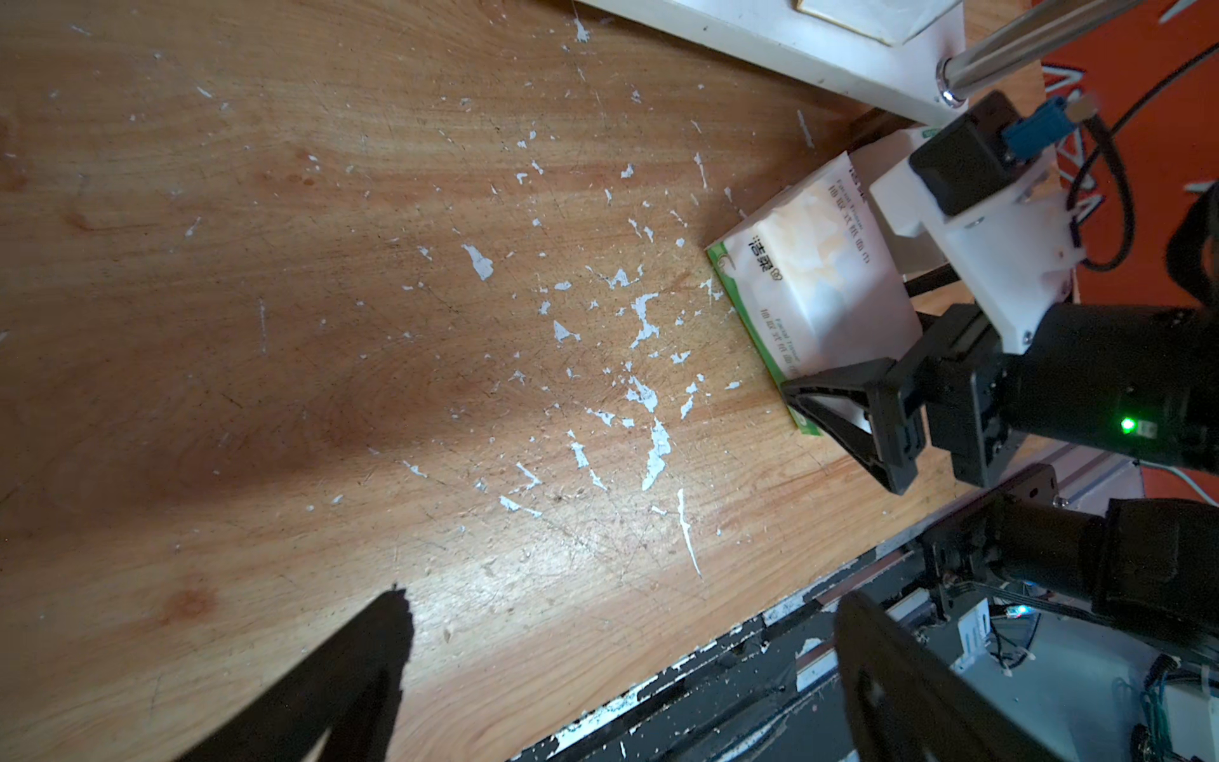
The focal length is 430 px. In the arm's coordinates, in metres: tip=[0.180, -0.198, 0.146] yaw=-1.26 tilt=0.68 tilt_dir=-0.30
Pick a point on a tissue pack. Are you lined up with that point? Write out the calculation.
Tissue pack: pixel (811, 277)
Going straight down, the gripper lands at: (505, 496)
Gap right in the picture: about 0.164 m
Gap up in the picture: about 0.110 m
Picture right, in the arm's axes = (cos(yaw), sin(yaw)) = (cos(-1.26), sin(-1.26)) = (0.306, -0.952)
Picture up, in the arm's axes = (-sin(yaw), cos(yaw)) = (0.952, 0.306)
Move = gap right * picture right + gap up * picture up = 0.164 * (0.306, -0.952) + 0.110 * (0.952, 0.306) = (0.155, -0.122) m
Target = tip + move = (0.180, -0.198) + (0.155, -0.122) = (0.335, -0.320) m
Distance to move = sqrt(0.155^2 + (-0.122)^2) = 0.197 m
Lined up (within 0.02 m)? 0.197 >= 0.02, so no
